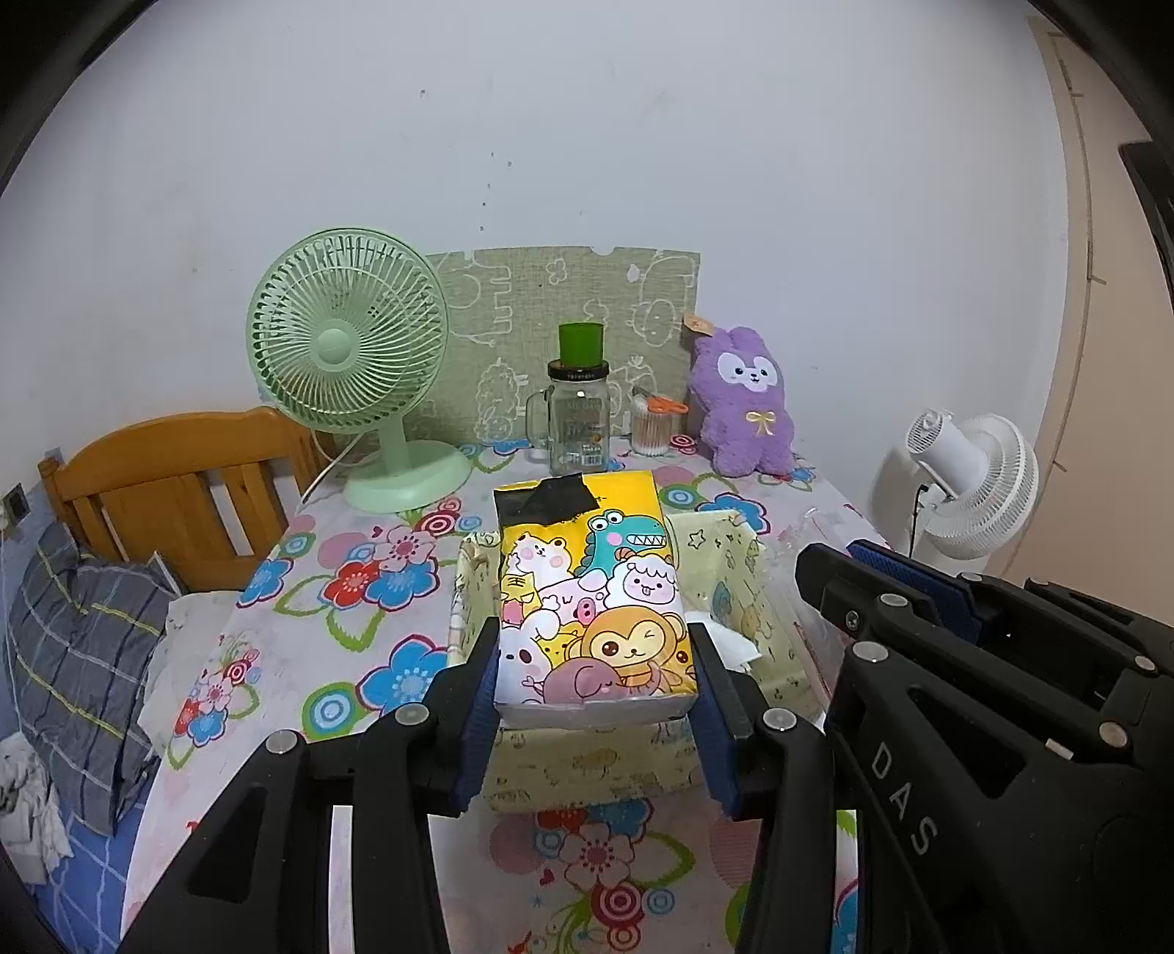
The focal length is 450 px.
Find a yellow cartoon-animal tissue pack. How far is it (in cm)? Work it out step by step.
Position in the image: (593, 637)
Edge pixels: (498, 606), (680, 595)
Span in pixels = √((680 − 498)² + (606 − 595)²) = 182 px
Actual span ≈ 4.6 cm
Depth = focal length × actual span / span in pixels = 450 × 4.6 / 182 = 11.4 cm
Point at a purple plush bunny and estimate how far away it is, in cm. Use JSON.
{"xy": [735, 379], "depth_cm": 55.9}
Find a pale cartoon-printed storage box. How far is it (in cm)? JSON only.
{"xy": [540, 770], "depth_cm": 18.0}
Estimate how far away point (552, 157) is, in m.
0.46
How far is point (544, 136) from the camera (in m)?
0.44
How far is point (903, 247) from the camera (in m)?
0.55
